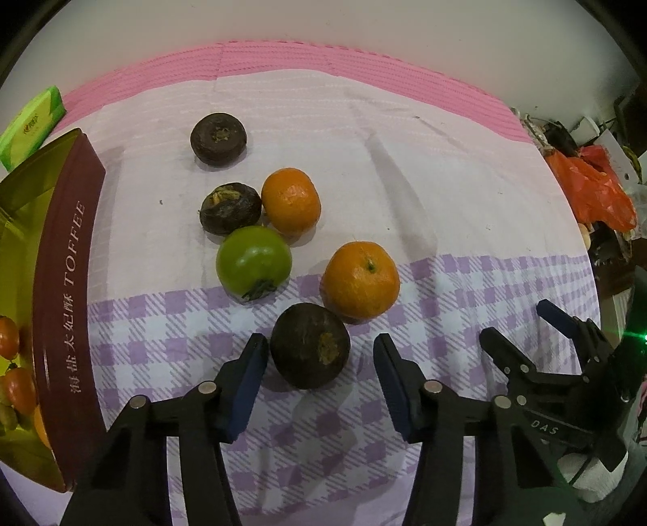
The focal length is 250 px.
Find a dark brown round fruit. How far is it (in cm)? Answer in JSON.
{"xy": [311, 340], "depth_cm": 10.4}
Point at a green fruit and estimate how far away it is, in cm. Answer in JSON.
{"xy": [254, 258], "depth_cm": 10.5}
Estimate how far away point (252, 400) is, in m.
0.087
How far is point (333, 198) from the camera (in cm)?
16.3
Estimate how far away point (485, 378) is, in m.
0.139
